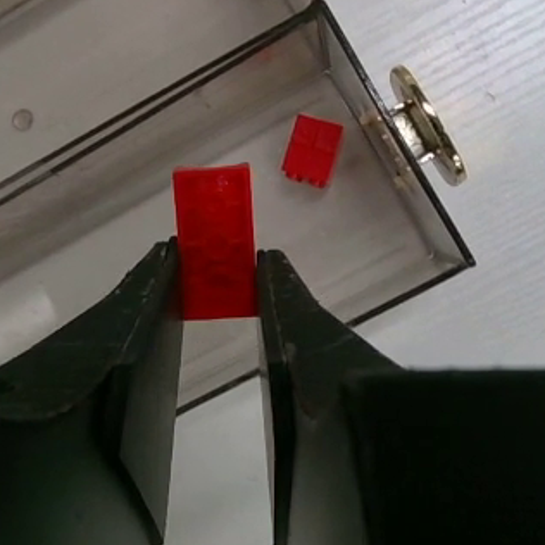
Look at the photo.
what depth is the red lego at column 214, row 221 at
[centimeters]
roughly 14.1 centimetres
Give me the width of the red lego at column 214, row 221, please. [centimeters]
roughly 1.6 centimetres
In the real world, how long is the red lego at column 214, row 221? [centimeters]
roughly 3.2 centimetres
